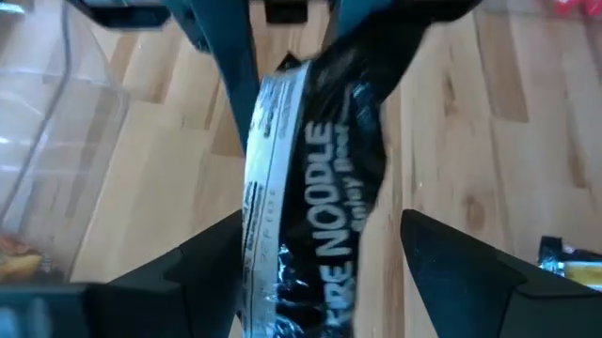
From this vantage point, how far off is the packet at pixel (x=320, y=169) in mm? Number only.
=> 77
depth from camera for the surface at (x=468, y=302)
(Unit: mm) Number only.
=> 72
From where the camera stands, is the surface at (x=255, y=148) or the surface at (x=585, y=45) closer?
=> surface at (x=255, y=148)
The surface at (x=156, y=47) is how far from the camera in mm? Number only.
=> 301
